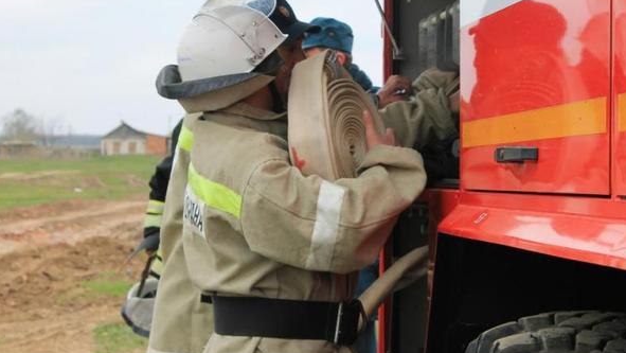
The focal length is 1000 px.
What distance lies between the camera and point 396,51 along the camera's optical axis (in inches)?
153

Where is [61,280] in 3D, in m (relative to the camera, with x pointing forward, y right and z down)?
(12.66, -3.16, 1.31)

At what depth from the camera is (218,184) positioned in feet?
9.23

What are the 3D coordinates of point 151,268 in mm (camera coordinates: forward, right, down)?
(4408, -708, 406)

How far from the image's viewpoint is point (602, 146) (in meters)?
1.94

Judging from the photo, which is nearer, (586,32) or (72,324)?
(586,32)

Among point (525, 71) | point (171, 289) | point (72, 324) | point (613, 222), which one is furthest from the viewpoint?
point (72, 324)

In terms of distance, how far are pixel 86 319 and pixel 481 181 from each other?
831cm

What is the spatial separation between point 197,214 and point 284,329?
43 centimetres

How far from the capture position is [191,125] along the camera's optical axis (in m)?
3.42

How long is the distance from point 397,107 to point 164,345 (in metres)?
1.16

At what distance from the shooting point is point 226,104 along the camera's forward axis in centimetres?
299

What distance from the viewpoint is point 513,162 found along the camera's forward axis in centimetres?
230

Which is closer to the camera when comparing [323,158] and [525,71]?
[525,71]

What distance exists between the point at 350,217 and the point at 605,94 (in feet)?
2.88

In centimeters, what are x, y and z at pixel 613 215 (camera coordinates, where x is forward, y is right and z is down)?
(187, 57, 7)

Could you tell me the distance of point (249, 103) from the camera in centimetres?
305

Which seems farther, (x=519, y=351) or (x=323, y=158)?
(x=323, y=158)

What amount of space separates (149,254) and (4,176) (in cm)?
2701

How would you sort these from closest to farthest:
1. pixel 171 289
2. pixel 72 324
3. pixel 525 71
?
pixel 525 71
pixel 171 289
pixel 72 324

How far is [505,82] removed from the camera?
236 cm

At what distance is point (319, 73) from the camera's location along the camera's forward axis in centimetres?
290

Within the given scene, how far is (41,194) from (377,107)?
23.0m
